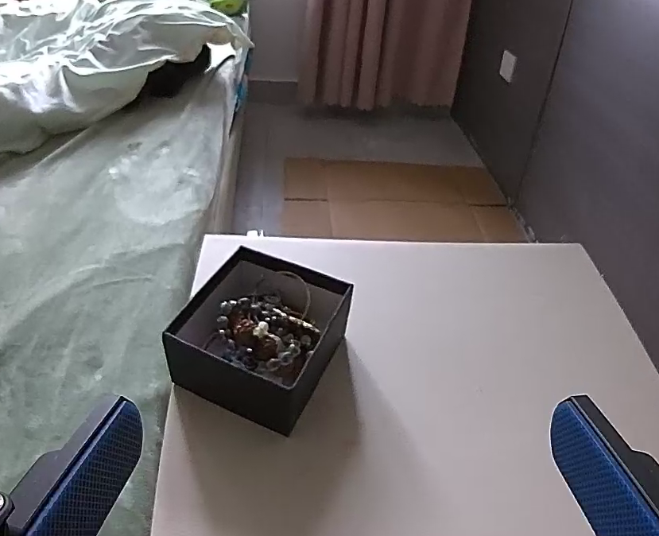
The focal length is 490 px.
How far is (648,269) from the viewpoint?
31.59 inches

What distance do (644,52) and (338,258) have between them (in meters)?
0.791

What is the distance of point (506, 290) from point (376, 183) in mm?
1015

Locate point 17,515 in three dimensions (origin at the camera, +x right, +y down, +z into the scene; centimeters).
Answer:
(-5.5, 4.3, 6.5)

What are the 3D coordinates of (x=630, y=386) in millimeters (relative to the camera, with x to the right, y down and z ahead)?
(274, 110, 377)

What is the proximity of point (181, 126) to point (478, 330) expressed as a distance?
52.7cm

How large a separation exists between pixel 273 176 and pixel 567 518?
1284 mm

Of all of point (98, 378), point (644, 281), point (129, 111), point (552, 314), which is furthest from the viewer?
point (644, 281)

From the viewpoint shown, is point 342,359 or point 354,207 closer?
point 342,359

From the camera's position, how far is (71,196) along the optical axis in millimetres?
544

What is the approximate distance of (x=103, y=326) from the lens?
0.396m

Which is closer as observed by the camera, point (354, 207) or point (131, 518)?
point (131, 518)

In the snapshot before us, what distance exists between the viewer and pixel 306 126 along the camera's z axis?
1.712 m

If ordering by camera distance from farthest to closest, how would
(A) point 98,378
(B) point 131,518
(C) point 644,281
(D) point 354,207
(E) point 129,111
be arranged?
(D) point 354,207 > (C) point 644,281 > (E) point 129,111 > (A) point 98,378 > (B) point 131,518

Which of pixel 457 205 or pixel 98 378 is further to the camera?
pixel 457 205

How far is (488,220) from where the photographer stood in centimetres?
134.6

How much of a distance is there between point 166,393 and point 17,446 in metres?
0.131

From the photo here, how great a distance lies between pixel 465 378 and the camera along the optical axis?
38.9cm

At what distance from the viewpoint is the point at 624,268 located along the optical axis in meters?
0.882

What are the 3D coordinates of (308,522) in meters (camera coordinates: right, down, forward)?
(-0.014, 0.164, 0.286)

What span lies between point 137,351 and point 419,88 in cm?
162.3

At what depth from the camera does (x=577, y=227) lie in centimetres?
105.4

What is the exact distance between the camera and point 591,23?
916 millimetres
